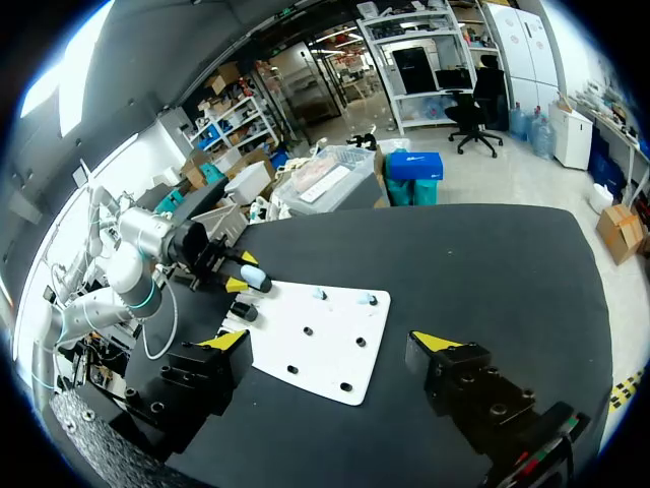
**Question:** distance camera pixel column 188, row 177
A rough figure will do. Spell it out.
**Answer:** two hundred ninety-one centimetres

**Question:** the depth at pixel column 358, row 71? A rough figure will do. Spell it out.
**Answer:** three hundred sixty-five centimetres

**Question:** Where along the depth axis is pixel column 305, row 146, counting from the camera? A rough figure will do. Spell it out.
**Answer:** three hundred fifty-one centimetres

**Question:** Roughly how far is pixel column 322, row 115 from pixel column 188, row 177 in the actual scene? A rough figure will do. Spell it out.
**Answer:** three hundred fifty-five centimetres

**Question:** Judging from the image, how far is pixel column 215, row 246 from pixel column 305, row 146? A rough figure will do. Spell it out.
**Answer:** three hundred seventy centimetres

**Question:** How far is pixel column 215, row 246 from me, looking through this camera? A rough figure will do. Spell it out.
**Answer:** thirty-seven centimetres

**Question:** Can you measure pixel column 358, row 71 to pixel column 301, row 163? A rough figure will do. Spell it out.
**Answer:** four hundred fifty centimetres

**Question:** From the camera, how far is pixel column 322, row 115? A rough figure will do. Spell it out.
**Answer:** four hundred fifty-nine centimetres

